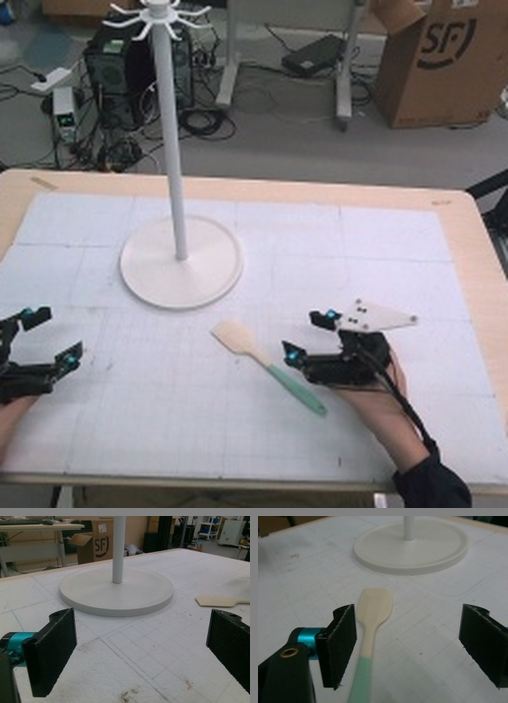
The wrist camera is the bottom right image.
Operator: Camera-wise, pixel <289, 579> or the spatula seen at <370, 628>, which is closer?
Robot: the spatula seen at <370, 628>
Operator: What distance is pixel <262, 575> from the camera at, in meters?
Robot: 0.301 meters
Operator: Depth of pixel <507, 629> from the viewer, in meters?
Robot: 0.070 meters
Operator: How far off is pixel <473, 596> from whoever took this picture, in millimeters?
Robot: 203 millimeters
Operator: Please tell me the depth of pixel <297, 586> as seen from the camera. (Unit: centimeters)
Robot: 26.3 centimeters
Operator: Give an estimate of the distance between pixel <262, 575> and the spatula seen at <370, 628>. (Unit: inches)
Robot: 9.4 inches
